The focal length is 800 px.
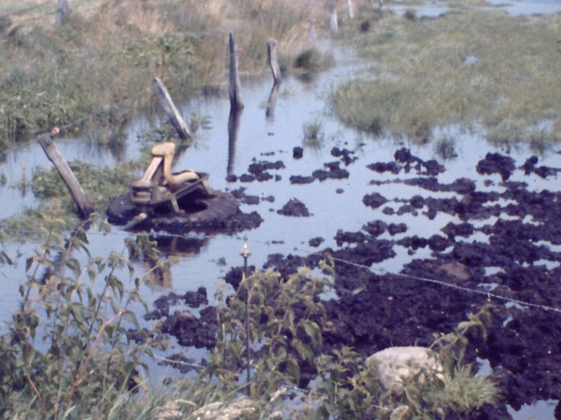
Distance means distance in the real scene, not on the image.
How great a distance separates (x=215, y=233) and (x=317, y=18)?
882 inches

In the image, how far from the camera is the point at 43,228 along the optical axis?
4578 mm

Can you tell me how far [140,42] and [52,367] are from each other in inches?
654

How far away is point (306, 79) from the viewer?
21844 millimetres

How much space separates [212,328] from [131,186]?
4.16 meters

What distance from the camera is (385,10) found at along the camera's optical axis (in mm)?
40028

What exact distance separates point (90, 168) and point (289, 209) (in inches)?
127

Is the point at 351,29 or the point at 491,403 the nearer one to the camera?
the point at 491,403

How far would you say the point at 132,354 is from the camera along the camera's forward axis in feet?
13.4

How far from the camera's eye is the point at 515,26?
110ft

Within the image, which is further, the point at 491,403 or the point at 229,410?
the point at 491,403

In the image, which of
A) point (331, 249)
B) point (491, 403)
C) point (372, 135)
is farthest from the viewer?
point (372, 135)

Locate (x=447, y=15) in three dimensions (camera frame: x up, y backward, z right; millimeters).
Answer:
(9031, -37556, 7798)

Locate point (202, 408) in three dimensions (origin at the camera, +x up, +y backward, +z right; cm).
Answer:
(-98, -390, -38)

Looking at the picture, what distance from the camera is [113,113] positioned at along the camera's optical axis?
1569cm

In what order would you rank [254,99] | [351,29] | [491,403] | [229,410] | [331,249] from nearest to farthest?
[229,410], [491,403], [331,249], [254,99], [351,29]

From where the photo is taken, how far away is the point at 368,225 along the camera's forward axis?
10001 mm

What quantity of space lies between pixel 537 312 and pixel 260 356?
3.23m

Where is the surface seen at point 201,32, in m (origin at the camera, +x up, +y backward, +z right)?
(4.90, -22.88, -2.17)

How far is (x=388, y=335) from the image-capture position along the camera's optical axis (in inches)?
269

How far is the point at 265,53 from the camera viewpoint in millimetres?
23829

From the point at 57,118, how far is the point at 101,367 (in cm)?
1066

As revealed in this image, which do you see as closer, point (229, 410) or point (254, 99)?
point (229, 410)
